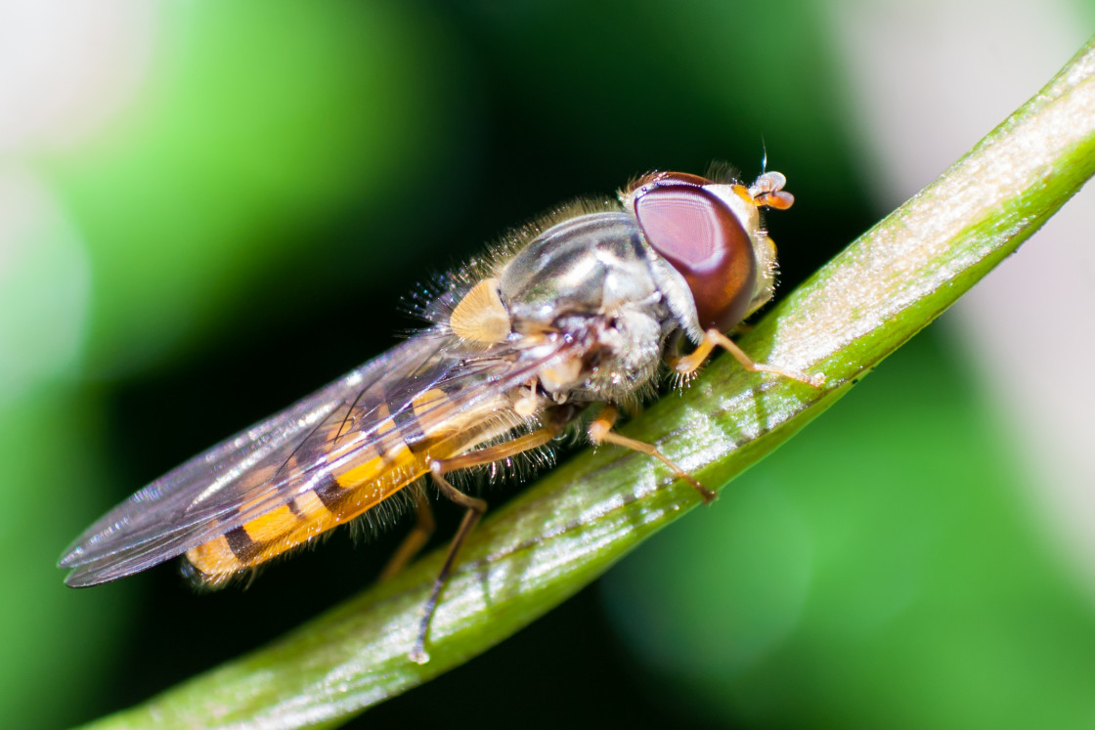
Query: Depth of the marmalade hoverfly located at [475, 385] from the viewer? (Unit: metres) Tell me briefly.
Result: From the lens, the marmalade hoverfly located at [475, 385] is about 0.021 metres away.
Query: I'm curious how long the marmalade hoverfly located at [475, 385] is. (Unit: metres) Tell me briefly.
Result: The overall length of the marmalade hoverfly located at [475, 385] works out to 0.012 metres.
